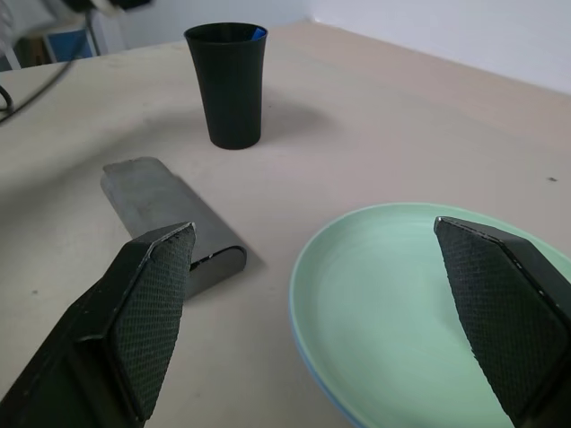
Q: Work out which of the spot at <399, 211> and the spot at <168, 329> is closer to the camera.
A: The spot at <168, 329>.
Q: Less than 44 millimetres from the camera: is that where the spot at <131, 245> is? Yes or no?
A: No.
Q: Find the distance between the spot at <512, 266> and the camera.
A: 70 millimetres.
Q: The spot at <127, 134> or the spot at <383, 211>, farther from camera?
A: The spot at <127, 134>.
